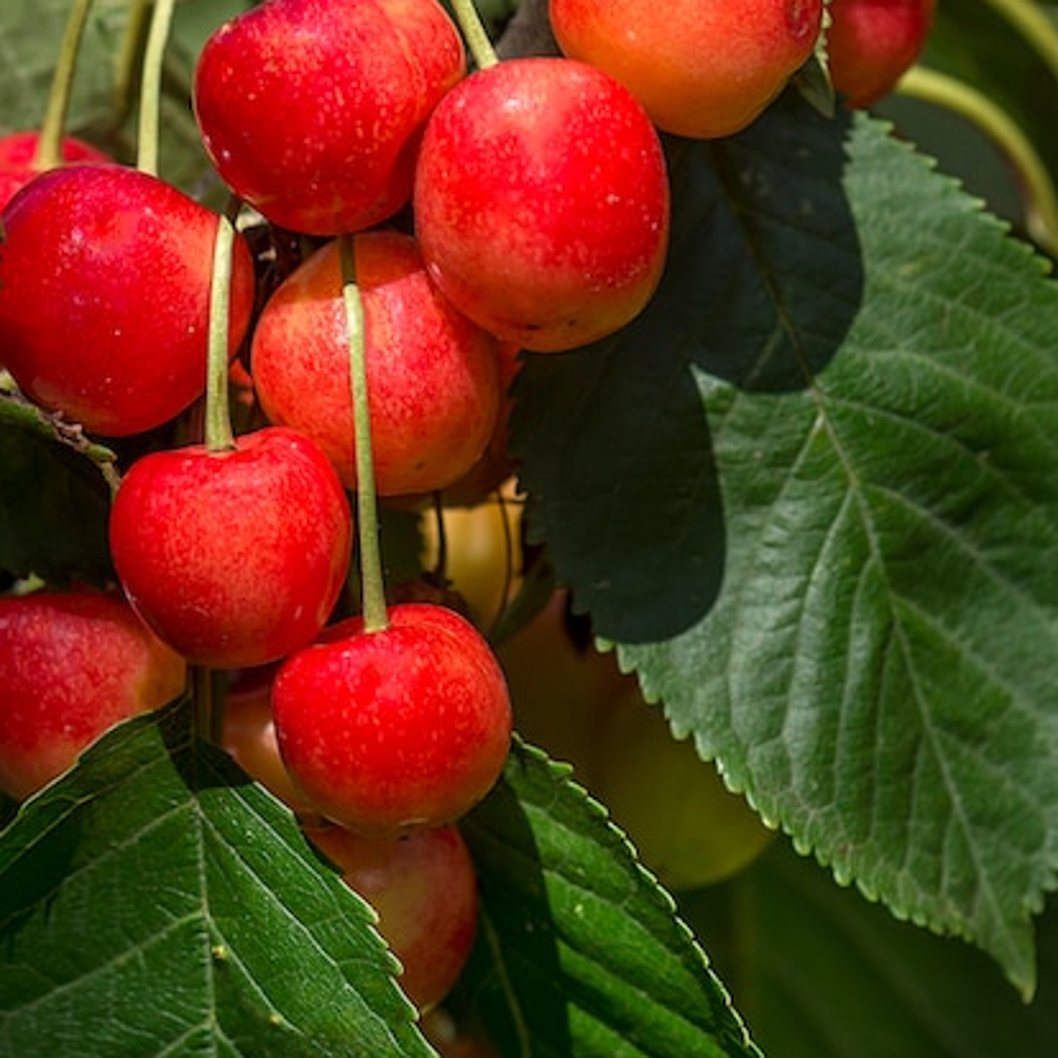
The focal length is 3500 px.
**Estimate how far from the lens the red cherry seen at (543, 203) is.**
253 millimetres

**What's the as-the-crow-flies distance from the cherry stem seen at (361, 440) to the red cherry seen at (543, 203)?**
23 millimetres

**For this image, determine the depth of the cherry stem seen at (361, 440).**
262 millimetres

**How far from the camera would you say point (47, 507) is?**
276 millimetres

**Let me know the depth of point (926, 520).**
286 millimetres

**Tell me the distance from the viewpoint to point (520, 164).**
255 millimetres

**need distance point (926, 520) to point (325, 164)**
61 millimetres

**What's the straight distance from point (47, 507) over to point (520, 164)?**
49 millimetres

